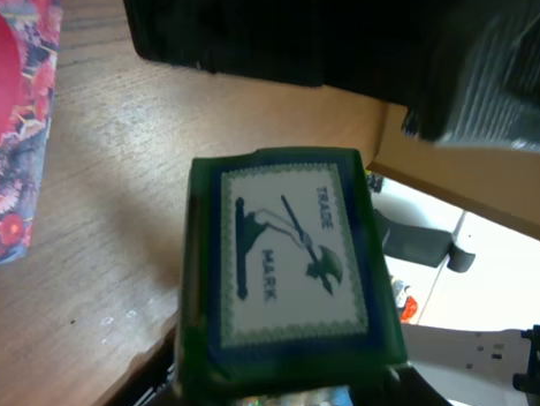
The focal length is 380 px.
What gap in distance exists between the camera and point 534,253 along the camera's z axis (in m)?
2.51

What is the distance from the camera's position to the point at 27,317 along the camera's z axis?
0.883ft

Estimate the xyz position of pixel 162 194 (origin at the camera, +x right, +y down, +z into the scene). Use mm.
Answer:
(-92, -8, 333)

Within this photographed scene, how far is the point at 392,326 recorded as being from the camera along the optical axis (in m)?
0.07

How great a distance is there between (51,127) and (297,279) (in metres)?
0.22

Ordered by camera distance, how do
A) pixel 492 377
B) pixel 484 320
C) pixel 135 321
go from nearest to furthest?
pixel 492 377
pixel 135 321
pixel 484 320

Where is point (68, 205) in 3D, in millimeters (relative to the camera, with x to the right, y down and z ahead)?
(-135, 2, 263)

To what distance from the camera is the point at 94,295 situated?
31.3 centimetres

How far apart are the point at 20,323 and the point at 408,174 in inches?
31.02

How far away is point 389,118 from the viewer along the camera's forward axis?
814mm

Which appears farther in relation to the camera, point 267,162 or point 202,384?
point 267,162

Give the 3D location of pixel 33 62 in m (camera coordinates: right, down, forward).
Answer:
(-0.096, -0.058, 0.160)

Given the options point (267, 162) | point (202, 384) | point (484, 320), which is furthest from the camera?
point (484, 320)

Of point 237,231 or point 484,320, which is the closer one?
point 237,231

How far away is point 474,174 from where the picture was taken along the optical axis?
2.480 feet

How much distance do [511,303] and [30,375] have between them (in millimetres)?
3375

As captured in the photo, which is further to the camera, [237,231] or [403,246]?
[403,246]

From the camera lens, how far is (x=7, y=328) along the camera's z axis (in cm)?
26.0

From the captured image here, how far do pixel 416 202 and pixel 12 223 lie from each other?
9.057ft

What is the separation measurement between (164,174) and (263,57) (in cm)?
23.7

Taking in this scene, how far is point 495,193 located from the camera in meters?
0.75

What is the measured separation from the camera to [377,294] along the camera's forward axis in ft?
0.24
